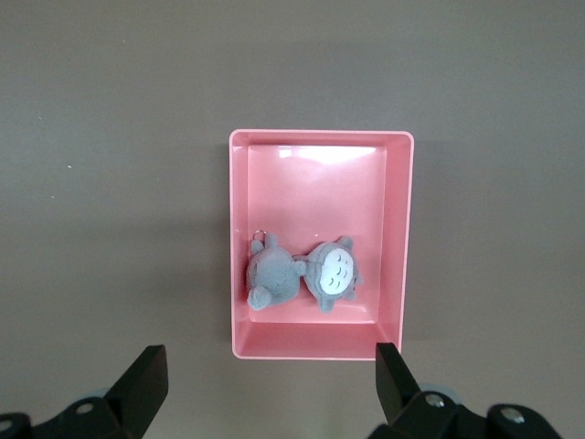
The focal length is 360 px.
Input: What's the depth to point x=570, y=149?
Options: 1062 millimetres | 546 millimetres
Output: 546 millimetres
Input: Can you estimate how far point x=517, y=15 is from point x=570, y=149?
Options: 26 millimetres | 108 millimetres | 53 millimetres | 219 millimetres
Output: 219 millimetres
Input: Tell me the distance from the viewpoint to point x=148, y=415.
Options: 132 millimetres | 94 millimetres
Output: 132 millimetres
